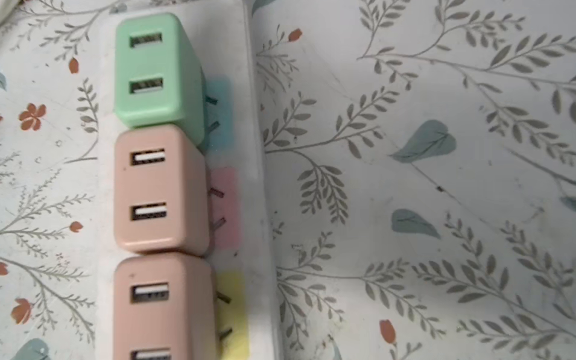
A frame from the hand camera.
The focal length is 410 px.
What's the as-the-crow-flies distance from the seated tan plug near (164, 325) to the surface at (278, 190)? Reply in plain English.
The seated tan plug near (164, 325) and the surface at (278, 190) sit about 9.9 cm from each other.
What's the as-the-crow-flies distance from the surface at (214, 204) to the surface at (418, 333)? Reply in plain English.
The surface at (214, 204) and the surface at (418, 333) sit about 10.7 cm from each other.
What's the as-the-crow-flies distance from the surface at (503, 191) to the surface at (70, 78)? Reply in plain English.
The surface at (503, 191) and the surface at (70, 78) sit about 23.8 cm from each other.
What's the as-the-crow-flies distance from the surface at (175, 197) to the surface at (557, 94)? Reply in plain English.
The surface at (175, 197) and the surface at (557, 94) sit about 19.6 cm from each other.
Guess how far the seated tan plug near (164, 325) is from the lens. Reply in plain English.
The seated tan plug near (164, 325) has a depth from the camera of 12.2 cm.
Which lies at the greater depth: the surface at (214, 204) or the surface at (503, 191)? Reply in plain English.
Of the surface at (214, 204) and the surface at (503, 191), the camera is farther from the surface at (503, 191).
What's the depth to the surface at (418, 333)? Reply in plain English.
The distance between the lens and the surface at (418, 333) is 19.4 cm.
